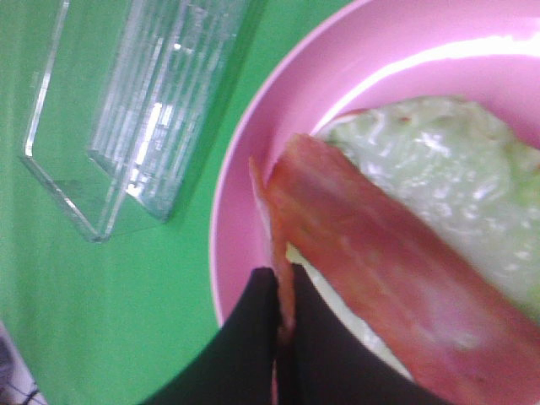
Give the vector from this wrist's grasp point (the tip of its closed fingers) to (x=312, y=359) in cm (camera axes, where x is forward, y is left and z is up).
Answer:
(-4.7, -0.7, 0.2)

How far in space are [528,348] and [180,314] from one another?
7.93 inches

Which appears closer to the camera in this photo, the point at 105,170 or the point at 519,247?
the point at 519,247

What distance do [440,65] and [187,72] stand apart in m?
0.160

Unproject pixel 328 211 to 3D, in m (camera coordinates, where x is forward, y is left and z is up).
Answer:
(0.170, -0.024, -0.010)

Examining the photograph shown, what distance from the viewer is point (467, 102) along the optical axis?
0.490 ft

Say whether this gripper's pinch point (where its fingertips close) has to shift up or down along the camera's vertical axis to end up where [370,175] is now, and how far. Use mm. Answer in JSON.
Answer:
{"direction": "up", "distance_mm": 36}

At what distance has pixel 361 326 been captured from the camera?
159 mm

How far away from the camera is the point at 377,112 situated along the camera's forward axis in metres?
0.165

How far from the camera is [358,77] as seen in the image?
190 mm

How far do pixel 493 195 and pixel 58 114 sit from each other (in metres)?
0.356

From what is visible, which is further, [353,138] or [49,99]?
[49,99]

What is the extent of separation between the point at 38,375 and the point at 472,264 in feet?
1.331

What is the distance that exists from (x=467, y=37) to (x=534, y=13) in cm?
2.3

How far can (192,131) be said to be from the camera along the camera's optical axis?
0.270m

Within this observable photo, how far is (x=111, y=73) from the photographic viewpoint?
0.328 m

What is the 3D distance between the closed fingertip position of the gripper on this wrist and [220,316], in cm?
8.7

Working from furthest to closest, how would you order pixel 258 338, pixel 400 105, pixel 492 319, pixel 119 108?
pixel 119 108 > pixel 400 105 > pixel 492 319 > pixel 258 338

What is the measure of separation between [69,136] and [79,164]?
0.030 m

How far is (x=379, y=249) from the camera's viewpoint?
6.16 inches

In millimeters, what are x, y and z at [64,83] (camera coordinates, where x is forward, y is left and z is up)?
(370, 178, 90)

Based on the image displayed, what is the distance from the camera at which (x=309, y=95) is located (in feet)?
0.649

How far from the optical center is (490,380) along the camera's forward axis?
0.136 metres

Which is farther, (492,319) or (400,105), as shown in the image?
(400,105)

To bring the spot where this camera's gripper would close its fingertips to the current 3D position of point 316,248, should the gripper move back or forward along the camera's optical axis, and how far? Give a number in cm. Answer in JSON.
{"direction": "forward", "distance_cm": 5.1}

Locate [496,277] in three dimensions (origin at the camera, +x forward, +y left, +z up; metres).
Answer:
(0.143, -0.076, -0.030)

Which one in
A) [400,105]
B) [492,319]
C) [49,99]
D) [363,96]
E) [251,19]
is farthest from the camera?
[49,99]
